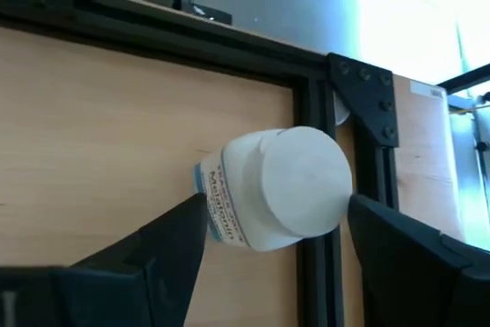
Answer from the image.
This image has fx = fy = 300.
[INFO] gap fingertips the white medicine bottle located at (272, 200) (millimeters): 12
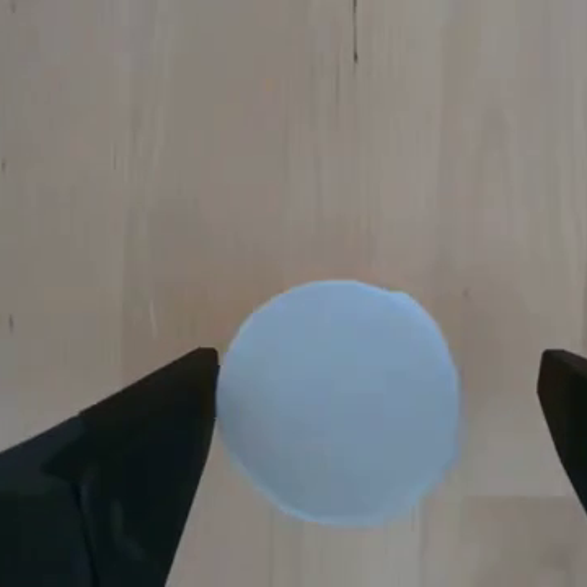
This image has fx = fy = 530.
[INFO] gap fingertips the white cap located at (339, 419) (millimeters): 18
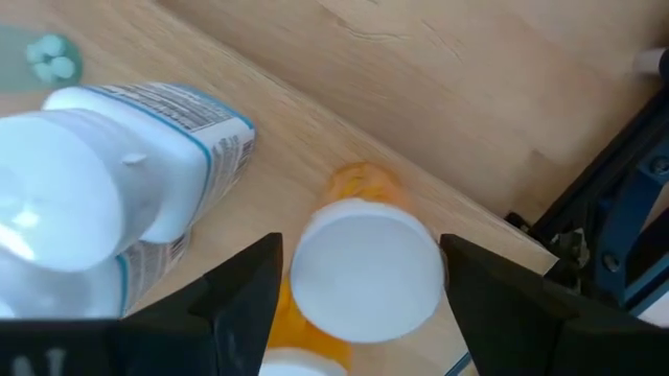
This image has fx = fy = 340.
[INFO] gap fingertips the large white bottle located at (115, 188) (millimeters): 71
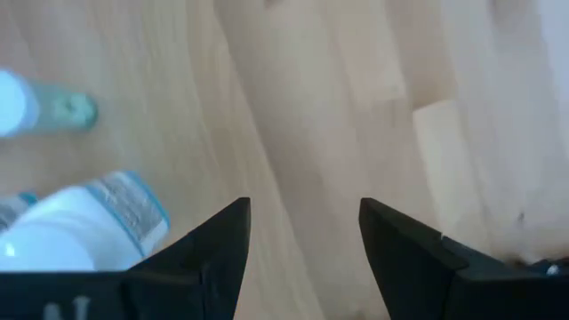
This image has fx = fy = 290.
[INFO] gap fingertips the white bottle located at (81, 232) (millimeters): 84
